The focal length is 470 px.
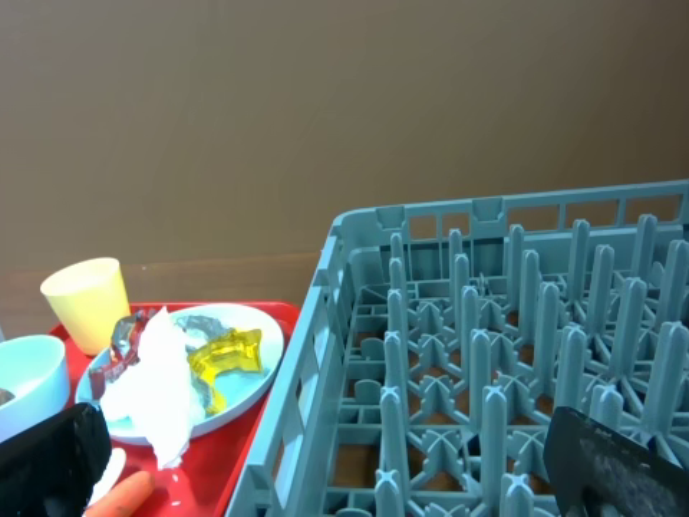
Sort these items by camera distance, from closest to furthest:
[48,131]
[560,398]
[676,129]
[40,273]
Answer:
[560,398], [676,129], [48,131], [40,273]

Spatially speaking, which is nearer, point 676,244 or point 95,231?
point 676,244

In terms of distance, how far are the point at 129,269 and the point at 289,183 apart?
0.285 meters

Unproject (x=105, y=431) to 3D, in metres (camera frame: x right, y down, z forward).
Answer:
(-0.050, 0.036, 0.094)

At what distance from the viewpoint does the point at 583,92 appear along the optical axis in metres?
0.535

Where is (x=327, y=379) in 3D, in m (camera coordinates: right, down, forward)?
(-0.012, 0.083, 0.320)

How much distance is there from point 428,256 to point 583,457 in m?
0.385

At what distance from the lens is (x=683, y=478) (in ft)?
0.217

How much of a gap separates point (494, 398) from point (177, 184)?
1.751 feet

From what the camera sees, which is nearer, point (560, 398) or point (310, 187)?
point (560, 398)

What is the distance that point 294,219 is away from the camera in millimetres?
641

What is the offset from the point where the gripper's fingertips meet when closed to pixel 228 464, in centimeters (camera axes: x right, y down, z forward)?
(-7.7, 11.0, 22.8)

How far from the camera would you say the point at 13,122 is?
0.629m

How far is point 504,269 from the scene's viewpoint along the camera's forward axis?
0.470 metres

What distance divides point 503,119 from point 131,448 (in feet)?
1.677

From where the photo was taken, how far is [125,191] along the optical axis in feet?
2.145

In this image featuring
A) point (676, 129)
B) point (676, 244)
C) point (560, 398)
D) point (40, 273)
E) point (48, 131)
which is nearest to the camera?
point (560, 398)

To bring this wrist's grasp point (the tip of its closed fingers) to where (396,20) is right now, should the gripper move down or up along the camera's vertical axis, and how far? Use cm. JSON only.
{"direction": "up", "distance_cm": 30.2}

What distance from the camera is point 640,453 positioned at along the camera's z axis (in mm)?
73

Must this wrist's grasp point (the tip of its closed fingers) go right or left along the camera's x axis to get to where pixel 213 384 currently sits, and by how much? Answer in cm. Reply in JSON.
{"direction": "left", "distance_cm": 10.2}

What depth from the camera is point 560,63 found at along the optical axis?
525mm

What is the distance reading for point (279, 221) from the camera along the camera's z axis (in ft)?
2.119

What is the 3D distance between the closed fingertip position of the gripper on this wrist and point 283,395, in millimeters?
150

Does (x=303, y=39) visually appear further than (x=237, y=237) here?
No

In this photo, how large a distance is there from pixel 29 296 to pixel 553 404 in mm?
675

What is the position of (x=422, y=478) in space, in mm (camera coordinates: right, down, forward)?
(48, 135, 288)
